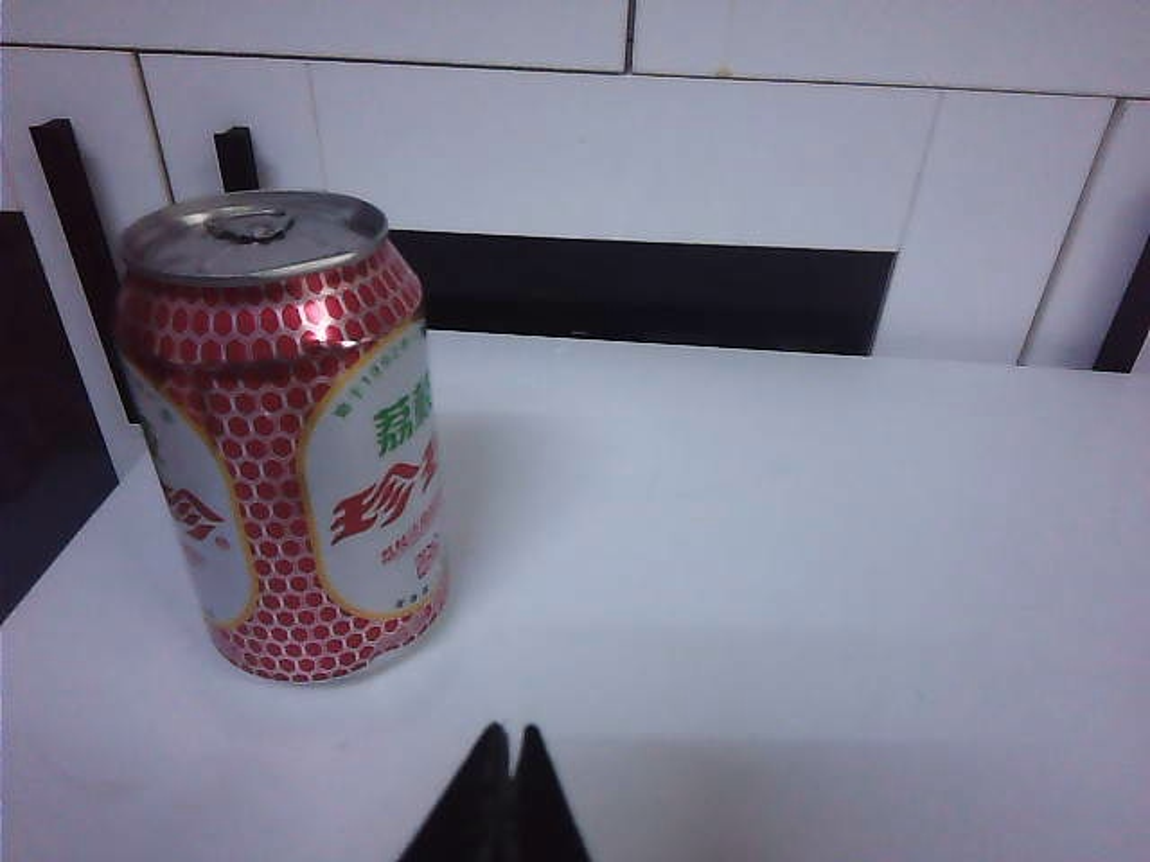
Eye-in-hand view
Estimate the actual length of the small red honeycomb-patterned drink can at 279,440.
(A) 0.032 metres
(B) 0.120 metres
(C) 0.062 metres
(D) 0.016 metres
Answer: (B) 0.120 metres
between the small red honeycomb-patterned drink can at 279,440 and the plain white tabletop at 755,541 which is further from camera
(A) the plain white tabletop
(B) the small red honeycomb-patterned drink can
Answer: (A) the plain white tabletop
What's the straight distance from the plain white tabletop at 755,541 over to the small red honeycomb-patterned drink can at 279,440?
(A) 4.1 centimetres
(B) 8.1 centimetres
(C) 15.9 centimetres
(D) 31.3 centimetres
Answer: (C) 15.9 centimetres
